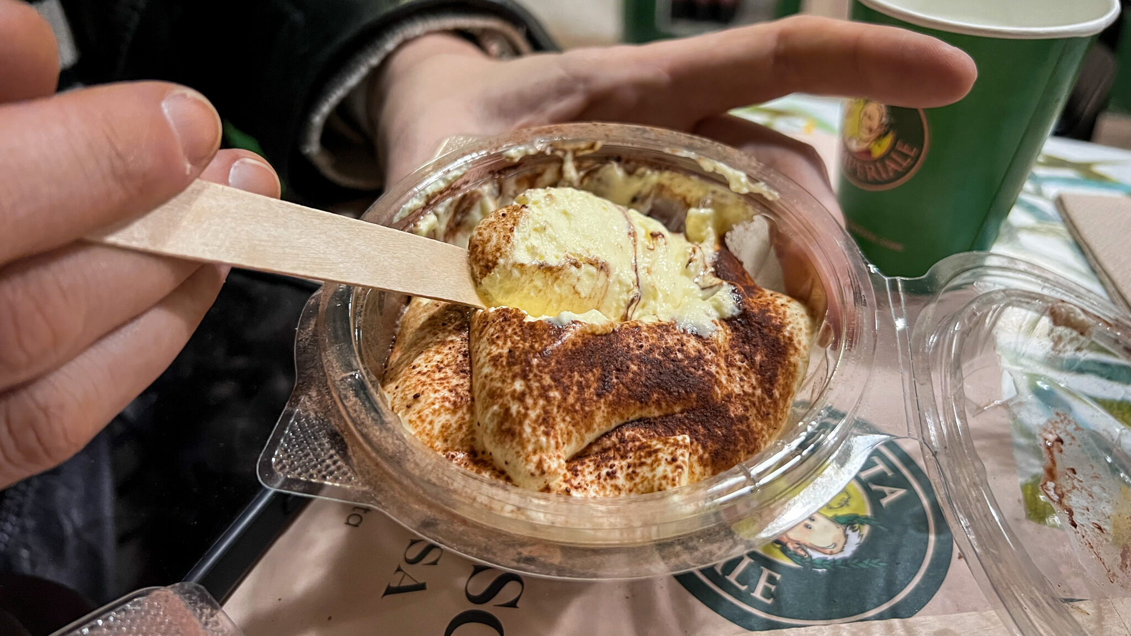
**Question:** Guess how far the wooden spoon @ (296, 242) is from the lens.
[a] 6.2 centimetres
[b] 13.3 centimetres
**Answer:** [b]

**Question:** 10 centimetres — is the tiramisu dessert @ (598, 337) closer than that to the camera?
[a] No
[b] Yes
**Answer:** [a]

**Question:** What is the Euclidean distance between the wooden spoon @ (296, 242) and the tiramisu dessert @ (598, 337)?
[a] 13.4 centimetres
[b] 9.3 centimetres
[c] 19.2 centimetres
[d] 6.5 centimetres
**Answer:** [d]

